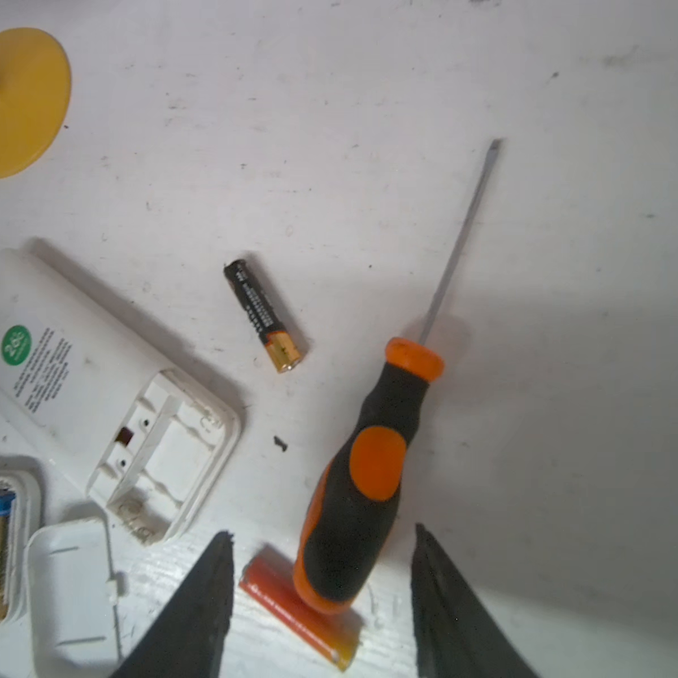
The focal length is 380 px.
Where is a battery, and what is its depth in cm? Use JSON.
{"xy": [275, 337], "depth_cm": 13.6}
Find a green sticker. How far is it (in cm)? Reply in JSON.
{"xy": [18, 340], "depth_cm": 14.9}
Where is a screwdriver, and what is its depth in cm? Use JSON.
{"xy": [357, 492], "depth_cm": 11.0}
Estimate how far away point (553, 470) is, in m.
0.121
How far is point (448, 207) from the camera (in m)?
0.137
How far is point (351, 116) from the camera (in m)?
0.149
